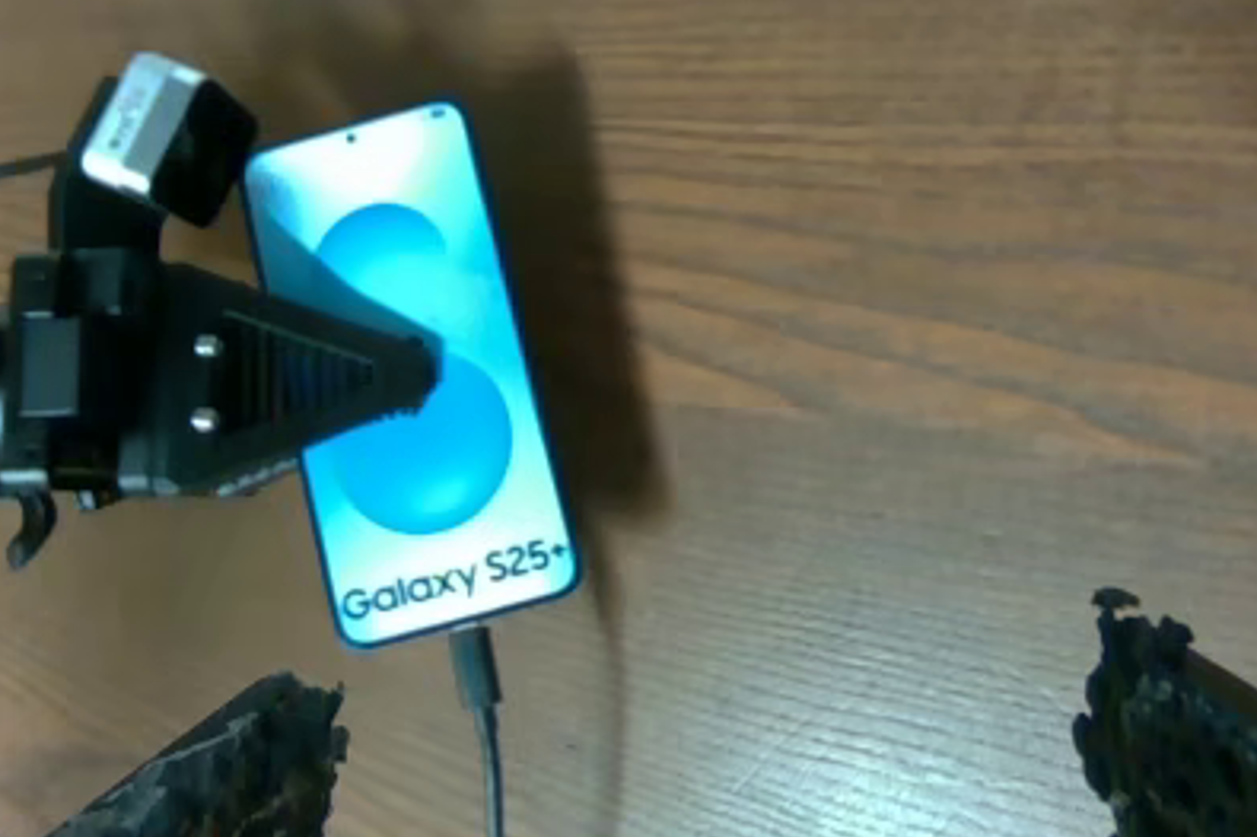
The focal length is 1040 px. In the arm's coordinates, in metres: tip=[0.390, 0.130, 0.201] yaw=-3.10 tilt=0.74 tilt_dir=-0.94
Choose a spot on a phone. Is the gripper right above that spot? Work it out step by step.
Phone: pixel (447, 548)
Spot straight below the gripper: (1024, 607)
Error right in the image ≈ -0.147 m
Error up in the image ≈ 0.015 m
Image right, in the arm's axes = (cos(yaw), sin(yaw)) = (cos(-3.10), sin(-3.10)) = (-0.999, -0.042)
Image up, in the arm's axes = (-sin(yaw), cos(yaw)) = (0.042, -0.999)
Move = error right × image right + error up × image up = -0.147 × (-0.999, -0.042) + 0.015 × (0.042, -0.999) = (0.147, -0.009) m
Target = tip + move = (0.390, 0.130) + (0.147, -0.009) = (0.537, 0.121) m
Length of the move = √(0.147² + (-0.009)²) = 0.147 m
Lined up (within 0.02 m)? 0.147 ≥ 0.02, so no
